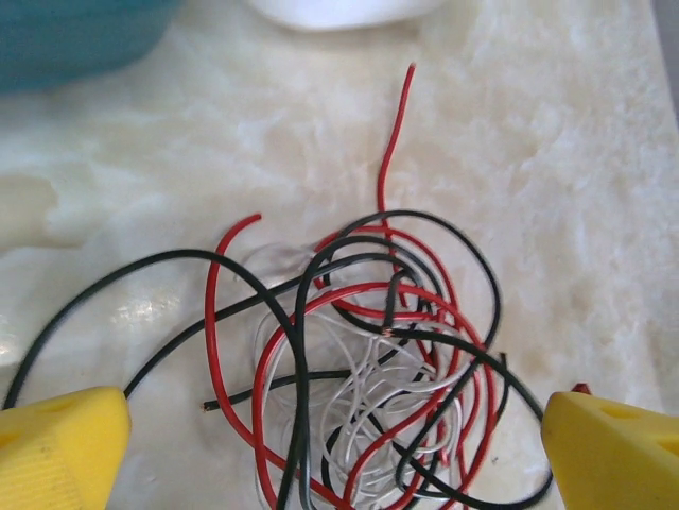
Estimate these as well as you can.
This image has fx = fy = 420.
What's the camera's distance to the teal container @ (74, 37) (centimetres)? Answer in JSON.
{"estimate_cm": 10.2}
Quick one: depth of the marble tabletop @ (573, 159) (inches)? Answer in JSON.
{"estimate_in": 12.4}
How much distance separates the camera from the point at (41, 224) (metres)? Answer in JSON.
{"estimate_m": 0.132}
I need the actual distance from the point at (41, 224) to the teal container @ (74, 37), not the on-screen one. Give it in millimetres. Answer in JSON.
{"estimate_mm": 60}
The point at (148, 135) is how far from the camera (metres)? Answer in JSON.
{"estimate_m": 0.152}
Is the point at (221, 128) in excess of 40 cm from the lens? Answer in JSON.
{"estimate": false}
